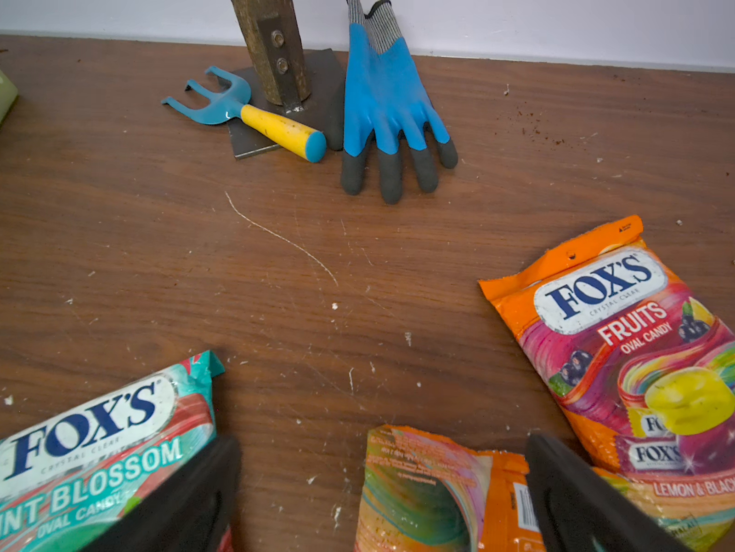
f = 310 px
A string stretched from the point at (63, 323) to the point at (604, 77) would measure fifty-nine centimetres.
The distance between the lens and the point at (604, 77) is thirty-seven centimetres.
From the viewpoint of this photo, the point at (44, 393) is twenty-one centimetres away.
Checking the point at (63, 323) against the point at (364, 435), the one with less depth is the point at (364, 435).
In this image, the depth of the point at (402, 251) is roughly twenty-six centimetres.
